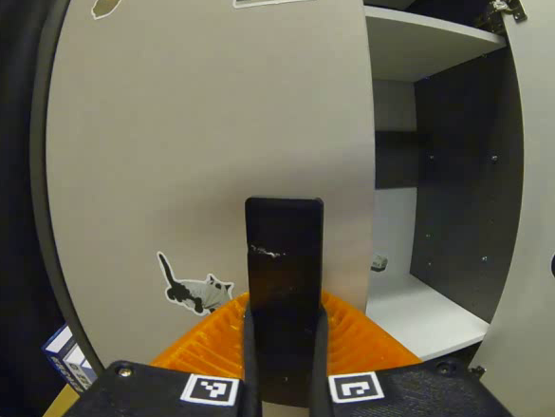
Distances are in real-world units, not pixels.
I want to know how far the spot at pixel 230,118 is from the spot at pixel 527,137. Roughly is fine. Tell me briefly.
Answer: It's about 31 cm.
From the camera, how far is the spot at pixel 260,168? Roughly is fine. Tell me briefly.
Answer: Roughly 18 cm.
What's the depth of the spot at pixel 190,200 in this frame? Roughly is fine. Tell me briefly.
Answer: Approximately 19 cm.
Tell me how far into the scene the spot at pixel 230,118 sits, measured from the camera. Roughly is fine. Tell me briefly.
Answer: The spot at pixel 230,118 sits about 17 cm away.
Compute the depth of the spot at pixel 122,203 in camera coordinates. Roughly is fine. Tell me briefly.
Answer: Looks like 19 cm.
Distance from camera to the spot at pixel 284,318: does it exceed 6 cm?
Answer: Yes.
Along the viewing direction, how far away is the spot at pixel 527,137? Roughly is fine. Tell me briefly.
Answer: I'd say 24 cm.
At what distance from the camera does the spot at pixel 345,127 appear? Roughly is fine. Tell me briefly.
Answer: Roughly 17 cm.
